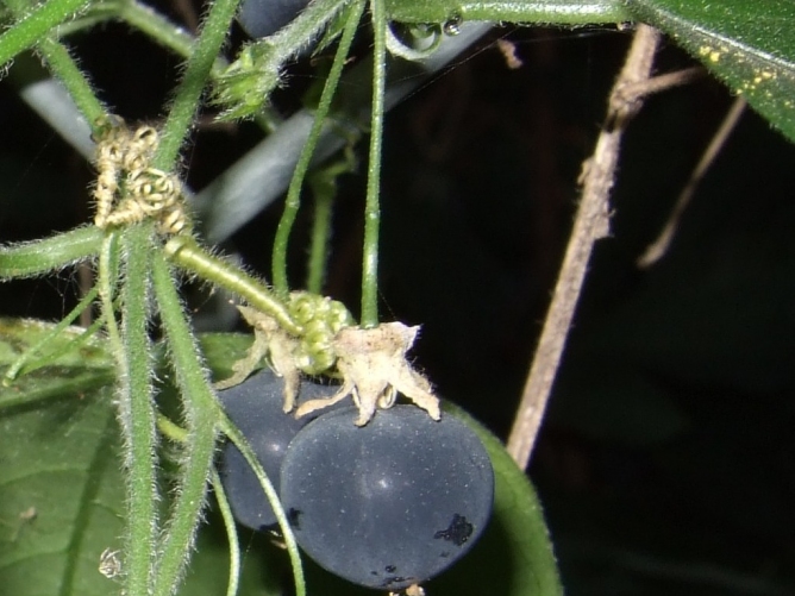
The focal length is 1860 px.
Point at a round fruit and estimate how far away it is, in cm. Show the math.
Location: (387, 495)
Edge pixels: (280, 495), (492, 493)
Span in pixels = √((492 - 280)² + (495 - 493)²) = 212 px
True span ≈ 1.3 cm
Distance = focal length × true span / span in pixels = 1860 × 1.3 / 212 = 11.4 cm
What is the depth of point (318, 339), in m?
0.117
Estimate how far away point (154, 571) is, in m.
0.107
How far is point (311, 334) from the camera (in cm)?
11.7
